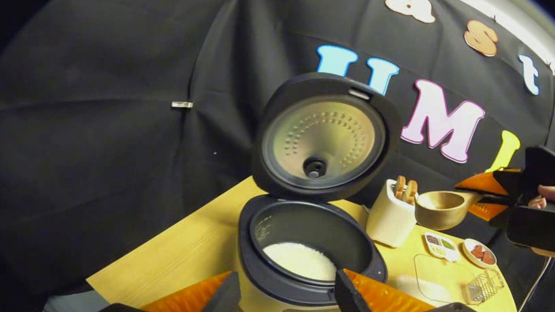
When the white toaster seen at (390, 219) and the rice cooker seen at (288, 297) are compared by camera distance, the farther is the white toaster.
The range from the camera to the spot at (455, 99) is 66.0 centimeters.
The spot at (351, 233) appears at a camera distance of 35.5 centimeters.
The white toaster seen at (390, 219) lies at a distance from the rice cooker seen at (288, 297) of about 46.4 centimeters.
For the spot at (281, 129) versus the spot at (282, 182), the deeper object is the spot at (282, 182).
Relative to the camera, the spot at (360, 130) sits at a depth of 33.0 centimeters.
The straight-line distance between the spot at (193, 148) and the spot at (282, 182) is 68.2 centimeters.
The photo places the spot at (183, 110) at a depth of 88.9 centimeters.
